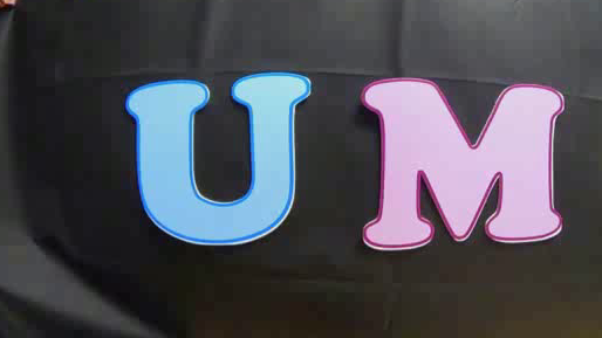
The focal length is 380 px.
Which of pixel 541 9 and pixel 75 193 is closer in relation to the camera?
pixel 541 9

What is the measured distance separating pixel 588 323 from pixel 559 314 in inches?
3.53

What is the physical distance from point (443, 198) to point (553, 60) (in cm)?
38.8

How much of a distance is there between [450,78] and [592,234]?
0.44m

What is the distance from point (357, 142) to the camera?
0.63 metres

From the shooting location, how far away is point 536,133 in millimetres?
565

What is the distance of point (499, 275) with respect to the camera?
578 millimetres

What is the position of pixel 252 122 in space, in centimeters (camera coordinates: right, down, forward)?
(-8.8, -9.3, 65.8)

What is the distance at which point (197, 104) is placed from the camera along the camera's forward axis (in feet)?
2.22

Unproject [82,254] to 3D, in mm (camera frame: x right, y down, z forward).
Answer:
(-518, 205, 741)

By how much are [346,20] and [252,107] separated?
0.829ft

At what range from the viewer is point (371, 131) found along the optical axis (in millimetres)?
627

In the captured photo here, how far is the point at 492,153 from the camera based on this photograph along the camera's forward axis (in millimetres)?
579

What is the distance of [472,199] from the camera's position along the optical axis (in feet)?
1.91

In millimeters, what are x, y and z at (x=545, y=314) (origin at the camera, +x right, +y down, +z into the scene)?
(455, 323, 558)

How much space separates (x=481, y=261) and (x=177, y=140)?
60.7 cm

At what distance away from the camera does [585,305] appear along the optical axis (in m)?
0.54

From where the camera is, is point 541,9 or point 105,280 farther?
point 105,280

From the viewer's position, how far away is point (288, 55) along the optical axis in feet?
2.19

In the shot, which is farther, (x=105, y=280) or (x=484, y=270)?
(x=105, y=280)

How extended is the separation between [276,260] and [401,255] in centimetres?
22.2
